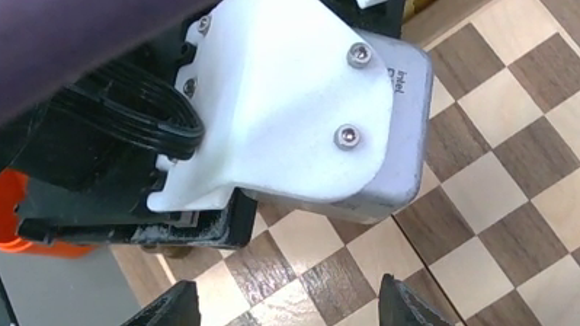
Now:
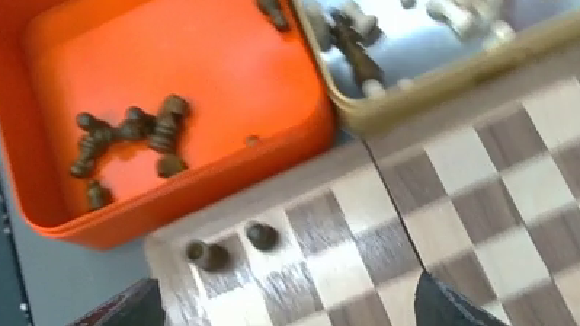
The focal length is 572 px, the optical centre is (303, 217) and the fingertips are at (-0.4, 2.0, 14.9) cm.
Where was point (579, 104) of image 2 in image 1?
[530, 7]
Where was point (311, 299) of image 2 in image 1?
[282, 269]
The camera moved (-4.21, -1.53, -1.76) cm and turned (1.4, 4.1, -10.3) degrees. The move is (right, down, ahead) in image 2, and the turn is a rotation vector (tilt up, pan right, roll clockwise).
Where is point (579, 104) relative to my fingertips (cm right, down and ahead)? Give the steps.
Same point in image 1: (530, 7)
Lens distortion: small
Without the rotation = (530, 7) rotated by (-1.4, -4.1, 10.3) degrees = (514, 67)
Shift in x = 514 - 579 = -65 px
Pixels from centre = 514 - 303 = 211 px
Depth = (focal length * move right - pixels from centre * move ahead) / shift = (572 * (-4.21) - 211 * (-1.76)) / (-65) = (-2408.12 - (-371.36)) / (-65) = -2036.76 / (-65) = 31.3 cm
Right of the camera: about 15.3 cm
Down from the camera: about -6.3 cm
From the fingertips = (right, down, depth) - fingertips = (15.3, -6.3, 31.3) - (-0.4, 2.0, 14.9) = (15.7, -8.3, 16.4) cm
Between the fingers? no
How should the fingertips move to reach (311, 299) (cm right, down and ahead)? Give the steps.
Same point in image 1: (282, 269)
Lens distortion: small
Without the rotation = (282, 269) rotated by (-1.4, -4.1, 10.3) degrees = (231, 275)
Shift in x = 231 - 311 = -80 px
Pixels from centre = 231 - 303 = -72 px
Depth = (focal length * move right - pixels from centre * move ahead) / shift = (572 * (-4.21) - (-72) * (-1.76)) / (-80) = (-2408.12 - 126.72) / (-80) = -2534.84 / (-80) = 31.7 cm
Right of the camera = (x - centre x) * depth / focal length = (311 - 303) * 31.7 / 572 = 0.4 cm
Down from the camera = (y - centre y) * depth / focal length = (299 - 217) * 31.7 / 572 = 4.5 cm
From the fingertips = (right, down, depth) - fingertips = (0.4, 4.5, 31.7) - (-0.4, 2.0, 14.9) = (0.8, 2.5, 16.8) cm
Between the fingers? no
